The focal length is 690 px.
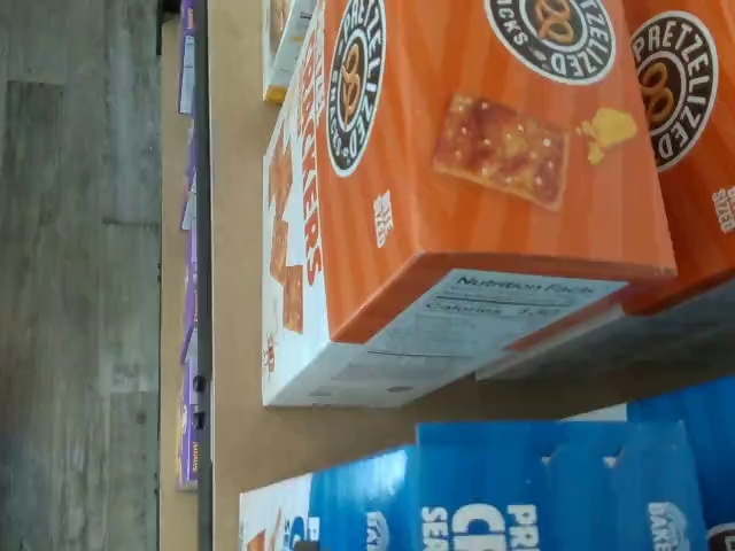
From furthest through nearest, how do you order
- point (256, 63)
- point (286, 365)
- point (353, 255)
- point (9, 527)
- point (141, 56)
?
point (141, 56) → point (9, 527) → point (256, 63) → point (286, 365) → point (353, 255)

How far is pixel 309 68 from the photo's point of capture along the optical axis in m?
0.271

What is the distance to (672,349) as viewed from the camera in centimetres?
34.7

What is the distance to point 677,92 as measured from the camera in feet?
0.793

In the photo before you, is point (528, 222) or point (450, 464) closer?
point (450, 464)

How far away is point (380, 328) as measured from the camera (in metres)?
0.212

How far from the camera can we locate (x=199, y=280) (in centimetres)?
41.0

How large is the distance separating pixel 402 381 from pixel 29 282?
2.919 feet

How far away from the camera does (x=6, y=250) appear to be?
101.7 centimetres

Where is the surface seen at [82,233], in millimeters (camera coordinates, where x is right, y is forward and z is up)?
(-449, 1061, 83)

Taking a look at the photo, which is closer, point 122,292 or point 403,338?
point 403,338

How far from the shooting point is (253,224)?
37.3cm

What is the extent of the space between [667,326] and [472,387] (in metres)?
0.120

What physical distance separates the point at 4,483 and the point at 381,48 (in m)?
0.944

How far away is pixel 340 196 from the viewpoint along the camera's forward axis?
216mm

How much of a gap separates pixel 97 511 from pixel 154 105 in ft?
2.131

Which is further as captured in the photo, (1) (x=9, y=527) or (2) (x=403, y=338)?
(1) (x=9, y=527)

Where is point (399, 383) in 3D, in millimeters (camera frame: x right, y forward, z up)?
(9, 293, -41)

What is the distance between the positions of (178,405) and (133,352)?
14.5cm

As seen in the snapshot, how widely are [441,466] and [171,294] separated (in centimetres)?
92.7

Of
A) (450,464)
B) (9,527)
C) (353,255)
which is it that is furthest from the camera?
(9,527)

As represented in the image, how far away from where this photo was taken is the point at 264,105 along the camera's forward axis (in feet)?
1.306

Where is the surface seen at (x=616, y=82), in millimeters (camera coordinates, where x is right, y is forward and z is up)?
(65, 189, 56)
